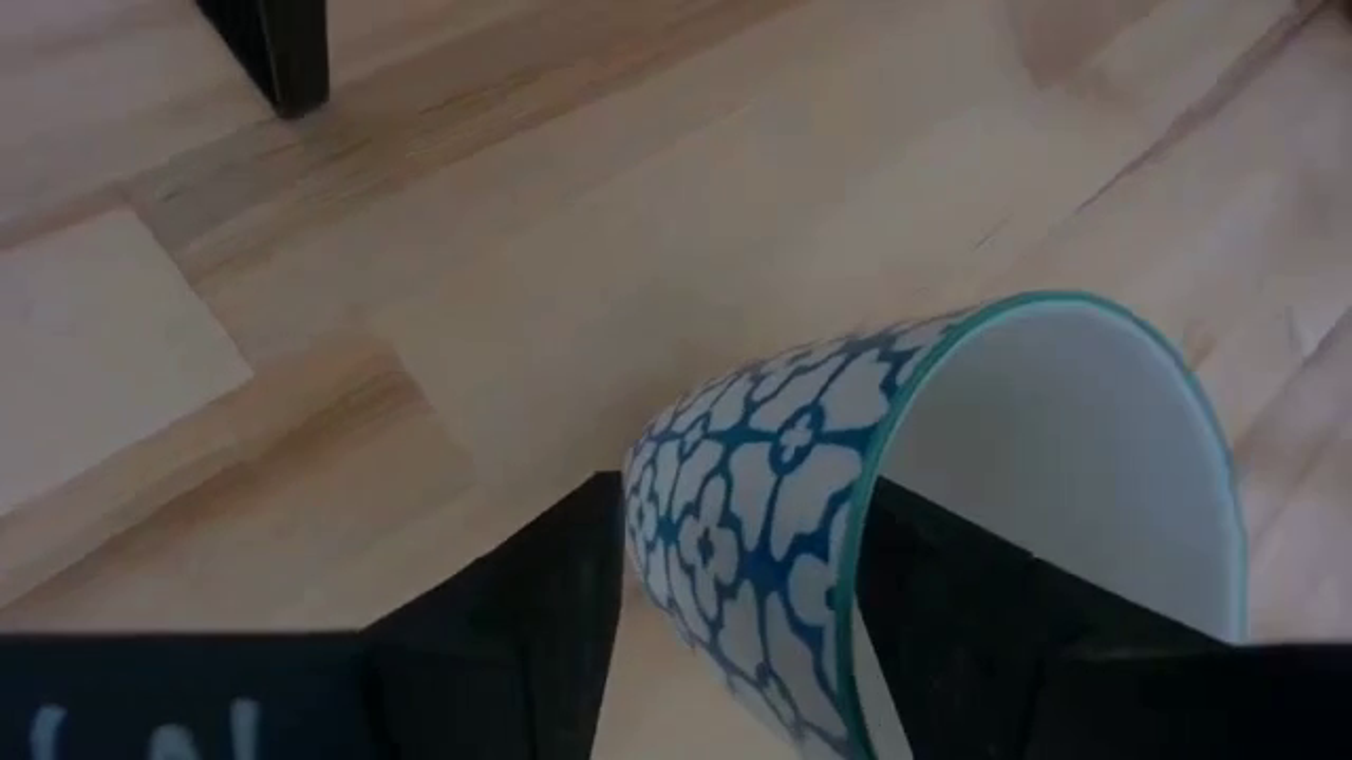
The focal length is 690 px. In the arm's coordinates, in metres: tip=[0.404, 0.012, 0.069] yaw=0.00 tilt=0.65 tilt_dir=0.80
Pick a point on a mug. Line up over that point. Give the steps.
Mug: pixel (763, 497)
Where the gripper would land: (585, 486)
Gap right in the image ≈ -0.006 m (as if seen from straight overhead; perspective puts the point's pixel right of the landing spot)
Gap up in the image ≈ 0.002 m
Image right, in the arm's axes = (cos(yaw), sin(yaw)) = (cos(0.00), sin(0.00)) = (1.000, 0.000)
Image up, in the arm's axes = (-sin(yaw), cos(yaw)) = (0.000, 1.000)
Move = gap right · image right + gap up · image up = -0.006 · (1.000, 0.000) + 0.002 · (0.000, 1.000) = (-0.006, 0.002) m
New position = tip + move = (0.404, 0.012) + (-0.006, 0.002) = (0.398, 0.014) m
Distance to move = √((-0.006)² + 0.002²) = 0.006 m
Already lined up (within 0.02 m)? 0.006 < 0.02, so yes
